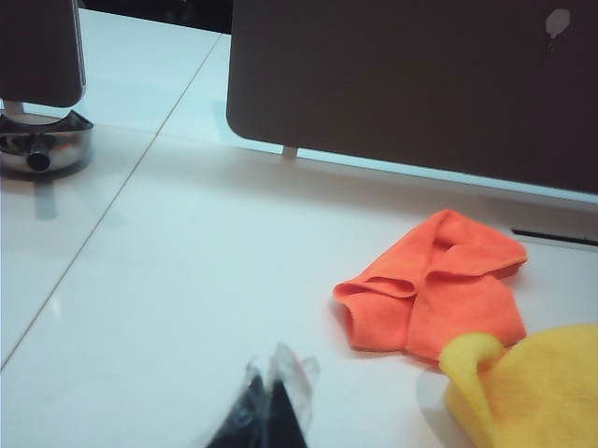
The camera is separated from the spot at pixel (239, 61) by 0.570 m.
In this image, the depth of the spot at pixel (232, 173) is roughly 0.594 m.
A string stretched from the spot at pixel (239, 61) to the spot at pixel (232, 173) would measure 0.150 m.
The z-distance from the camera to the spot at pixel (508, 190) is 0.709 m.
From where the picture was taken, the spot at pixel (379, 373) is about 0.358 m away.
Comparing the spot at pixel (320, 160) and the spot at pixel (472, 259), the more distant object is the spot at pixel (320, 160).
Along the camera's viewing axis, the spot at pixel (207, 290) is 0.402 m out.
